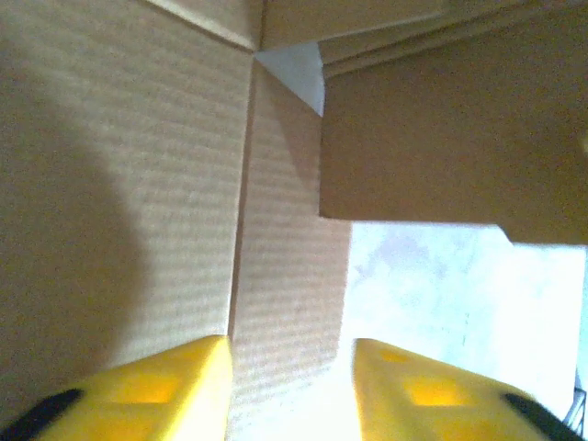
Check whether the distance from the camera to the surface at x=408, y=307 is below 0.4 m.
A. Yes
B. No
A
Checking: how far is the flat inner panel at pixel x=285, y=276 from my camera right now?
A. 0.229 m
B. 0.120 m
B
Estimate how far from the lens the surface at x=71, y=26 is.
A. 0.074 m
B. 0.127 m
A
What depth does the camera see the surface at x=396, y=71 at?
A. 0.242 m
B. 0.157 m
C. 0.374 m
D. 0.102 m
D
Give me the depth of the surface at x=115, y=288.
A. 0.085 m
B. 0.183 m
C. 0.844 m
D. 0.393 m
A
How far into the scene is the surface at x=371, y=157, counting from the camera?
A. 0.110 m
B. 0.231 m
A
